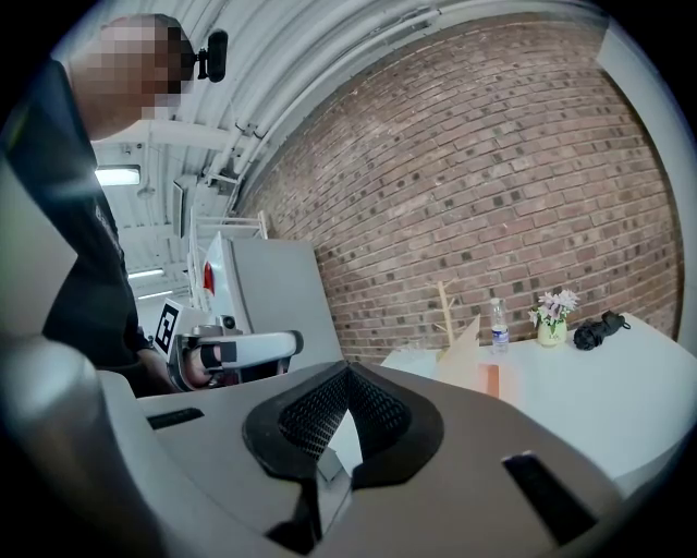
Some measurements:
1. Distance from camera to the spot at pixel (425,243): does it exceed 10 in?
Yes.
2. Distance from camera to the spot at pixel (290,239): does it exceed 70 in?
No.
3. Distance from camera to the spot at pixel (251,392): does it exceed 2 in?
Yes.
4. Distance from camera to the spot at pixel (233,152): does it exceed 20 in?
Yes.
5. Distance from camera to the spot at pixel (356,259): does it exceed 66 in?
No.
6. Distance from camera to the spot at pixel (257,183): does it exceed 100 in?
No.
